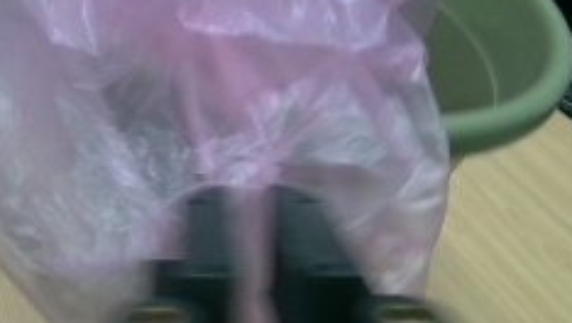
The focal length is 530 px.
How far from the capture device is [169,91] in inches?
4.53

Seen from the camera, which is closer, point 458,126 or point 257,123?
point 257,123

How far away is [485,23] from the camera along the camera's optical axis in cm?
25.2

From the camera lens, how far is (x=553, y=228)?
45.8 centimetres

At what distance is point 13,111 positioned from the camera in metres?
0.12

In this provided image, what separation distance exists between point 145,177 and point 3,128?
0.04m

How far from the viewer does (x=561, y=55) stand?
0.20 metres

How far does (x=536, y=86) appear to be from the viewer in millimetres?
180

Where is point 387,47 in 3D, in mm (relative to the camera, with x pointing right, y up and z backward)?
(23, 27, -134)

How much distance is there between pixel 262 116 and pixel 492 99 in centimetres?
14.4

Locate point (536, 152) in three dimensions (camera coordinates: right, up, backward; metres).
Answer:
(0.227, 0.007, -0.534)

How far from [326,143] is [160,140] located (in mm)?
36

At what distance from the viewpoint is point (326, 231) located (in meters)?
0.09

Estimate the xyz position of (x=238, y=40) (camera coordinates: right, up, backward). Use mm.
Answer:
(-11, 26, -118)

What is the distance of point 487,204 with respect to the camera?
45.7 centimetres

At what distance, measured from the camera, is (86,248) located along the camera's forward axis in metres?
0.11

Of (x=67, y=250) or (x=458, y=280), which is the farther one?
(x=458, y=280)

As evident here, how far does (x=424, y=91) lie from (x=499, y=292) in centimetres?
29.7

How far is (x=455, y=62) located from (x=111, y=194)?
19.4 cm

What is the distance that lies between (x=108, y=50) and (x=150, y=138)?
0.075 feet

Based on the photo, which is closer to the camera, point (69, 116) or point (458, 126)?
point (69, 116)

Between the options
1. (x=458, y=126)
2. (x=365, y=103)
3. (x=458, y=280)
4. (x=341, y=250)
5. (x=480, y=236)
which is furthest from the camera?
(x=480, y=236)

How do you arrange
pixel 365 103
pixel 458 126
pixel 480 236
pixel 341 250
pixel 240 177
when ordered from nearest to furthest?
pixel 341 250 < pixel 240 177 < pixel 365 103 < pixel 458 126 < pixel 480 236
